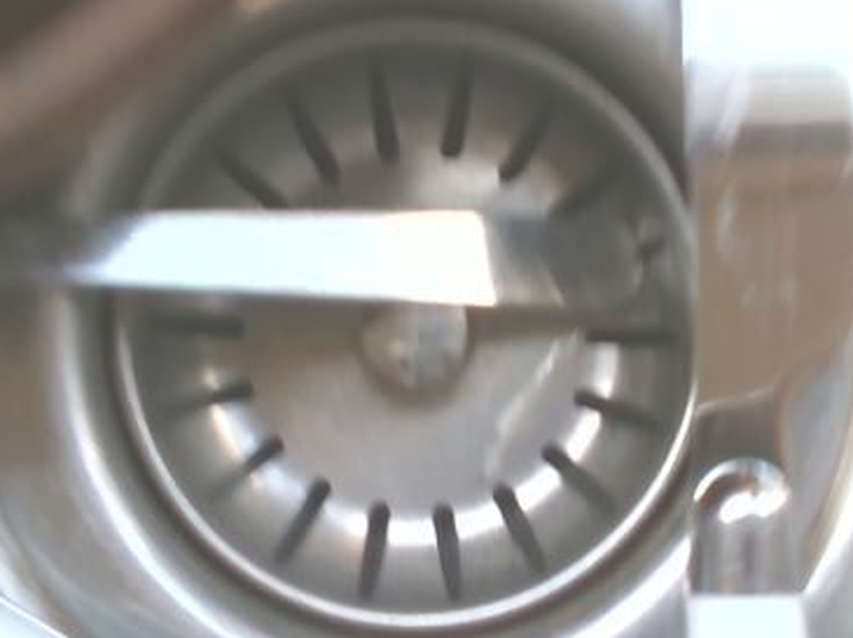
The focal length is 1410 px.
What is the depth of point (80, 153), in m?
0.174
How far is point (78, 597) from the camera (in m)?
0.172
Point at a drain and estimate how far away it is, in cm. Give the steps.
Pixel: (419, 468)
Edges: (392, 22), (412, 626)
Size in pixels = sqrt((412 - 392)**2 + (626 - 22)**2) = 604 px
True size ~ 7.8 cm
Depth = focal length * true size / size in pixels = 1410 * 7.8 / 604 = 18.2 cm
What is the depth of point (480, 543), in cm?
19.7
